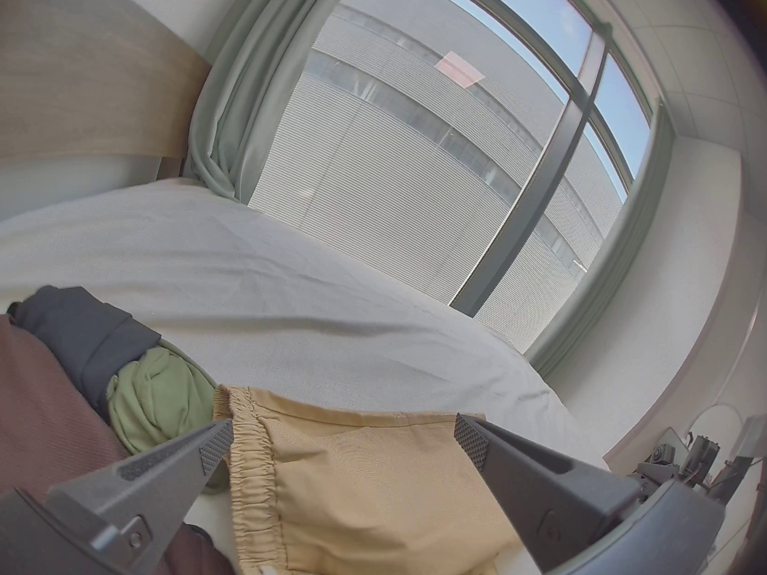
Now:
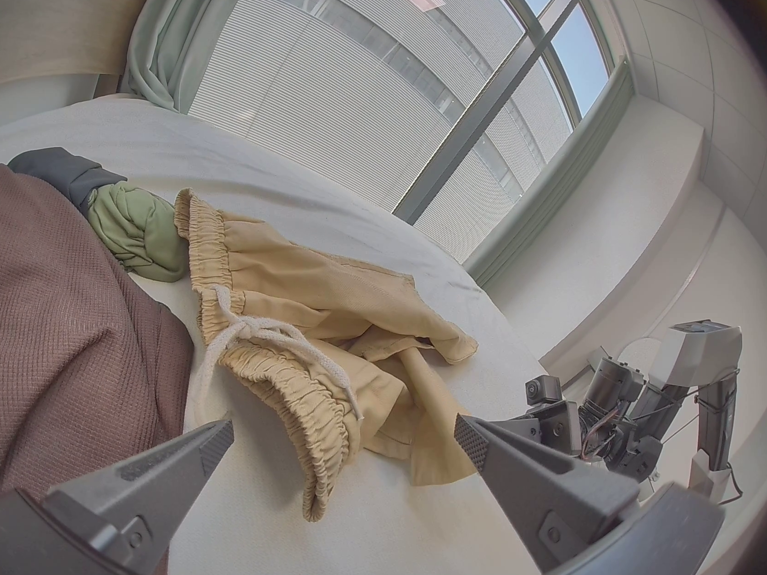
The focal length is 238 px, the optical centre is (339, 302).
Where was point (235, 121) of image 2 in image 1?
[294, 212]
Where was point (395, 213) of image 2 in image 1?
[454, 304]
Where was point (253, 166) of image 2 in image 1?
[311, 275]
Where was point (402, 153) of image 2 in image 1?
[461, 241]
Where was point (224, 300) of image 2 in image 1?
out of view
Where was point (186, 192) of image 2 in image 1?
[224, 396]
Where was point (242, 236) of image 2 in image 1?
[296, 496]
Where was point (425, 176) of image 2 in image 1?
[486, 263]
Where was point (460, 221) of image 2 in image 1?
[523, 308]
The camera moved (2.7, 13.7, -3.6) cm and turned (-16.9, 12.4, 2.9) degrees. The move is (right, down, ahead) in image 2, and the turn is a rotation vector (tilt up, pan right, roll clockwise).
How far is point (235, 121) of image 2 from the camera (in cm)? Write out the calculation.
Same point in image 1: (294, 212)
Lens distortion: too large to triangulate
Depth ≈ 86.4 cm
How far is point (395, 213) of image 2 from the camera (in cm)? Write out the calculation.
Same point in image 1: (454, 304)
Lens distortion: too large to triangulate
Depth ≈ 145.4 cm
